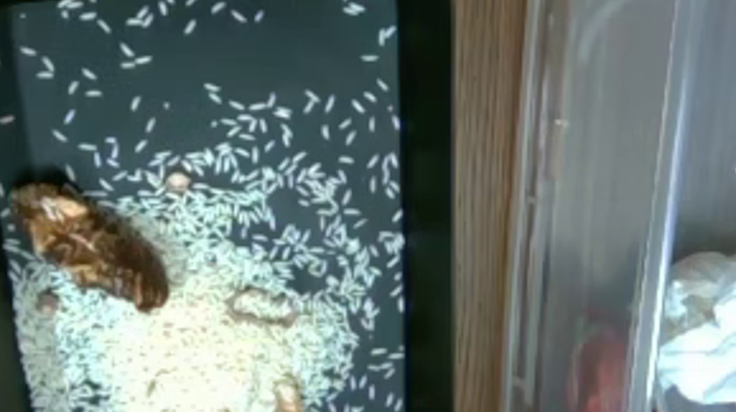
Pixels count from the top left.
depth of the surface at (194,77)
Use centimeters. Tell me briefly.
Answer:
In camera coordinates, the surface at (194,77) has a depth of 31.8 centimeters.
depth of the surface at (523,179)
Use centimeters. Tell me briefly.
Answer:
In camera coordinates, the surface at (523,179) has a depth of 36.3 centimeters.
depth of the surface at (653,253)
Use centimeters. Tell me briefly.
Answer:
In camera coordinates, the surface at (653,253) has a depth of 26.9 centimeters.
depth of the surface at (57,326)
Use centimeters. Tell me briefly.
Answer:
In camera coordinates, the surface at (57,326) has a depth of 33.4 centimeters.
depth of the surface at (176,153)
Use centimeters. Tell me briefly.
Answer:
In camera coordinates, the surface at (176,153) has a depth of 32.4 centimeters.
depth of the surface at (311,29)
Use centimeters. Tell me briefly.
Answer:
In camera coordinates, the surface at (311,29) has a depth of 32.2 centimeters.
